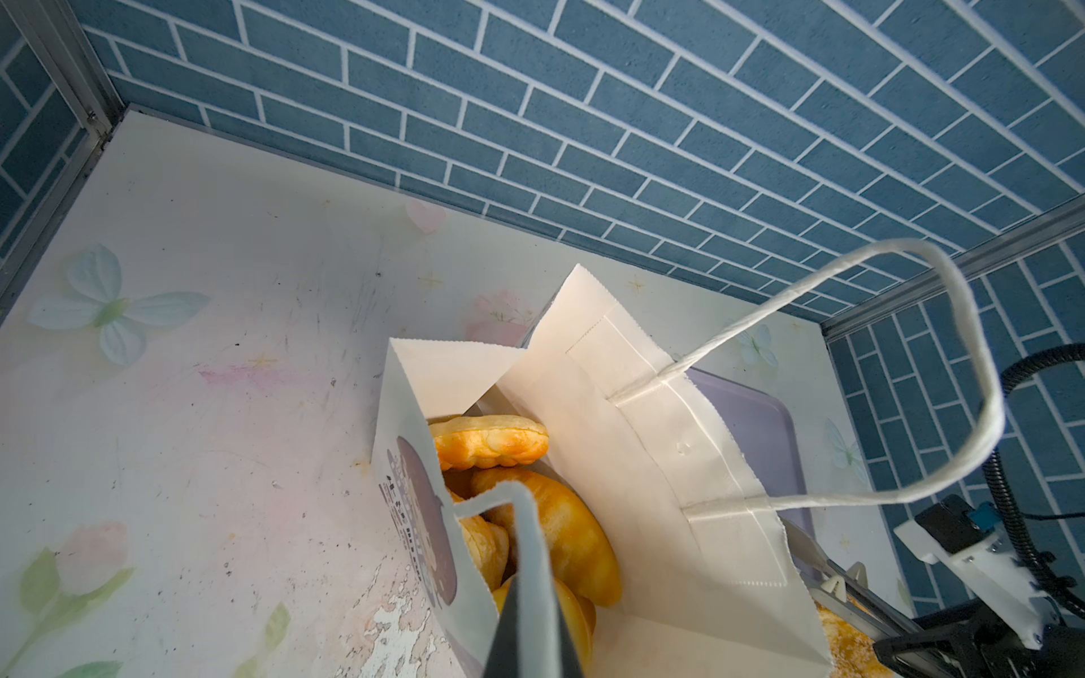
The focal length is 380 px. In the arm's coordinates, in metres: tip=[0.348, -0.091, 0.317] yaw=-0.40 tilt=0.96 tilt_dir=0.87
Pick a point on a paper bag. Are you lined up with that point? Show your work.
Paper bag: at (646, 448)
Spot straight below the gripper: (393, 567)
Offset right in the image ≈ 0.102 m
Offset up in the image ≈ 0.057 m
Image right, in the arm's axes = (cos(yaw), sin(yaw)) = (cos(-0.40), sin(-0.40)) = (0.921, -0.389)
Image up, in the arm's axes = (-sin(yaw), cos(yaw)) = (0.389, 0.921)
Move = offset right × image right + offset up × image up = 0.102 × (0.921, -0.389) + 0.057 × (0.389, 0.921) = (0.116, 0.013) m
Goal = tip + move = (0.348, -0.091) + (0.116, 0.013) = (0.464, -0.078) m
Distance to move = √(0.116² + 0.013²) = 0.117 m
Lined up (within 0.02 m)? 0.117 ≥ 0.02, so no
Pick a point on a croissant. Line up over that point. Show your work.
Croissant: at (487, 441)
Spot straight below the gripper: (393, 567)
Offset right in the image ≈ 0.031 m
Offset up in the image ≈ 0.072 m
Image right, in the arm's axes = (cos(yaw), sin(yaw)) = (cos(-0.40), sin(-0.40)) = (0.921, -0.389)
Image up, in the arm's axes = (-sin(yaw), cos(yaw)) = (0.389, 0.921)
Move = offset right × image right + offset up × image up = 0.031 × (0.921, -0.389) + 0.072 × (0.389, 0.921) = (0.057, 0.054) m
Goal = tip + move = (0.348, -0.091) + (0.057, 0.054) = (0.405, -0.037) m
Distance to move = √(0.057² + 0.054²) = 0.079 m
Lined up to begin with (within 0.02 m)? 0.079 ≥ 0.02, so no
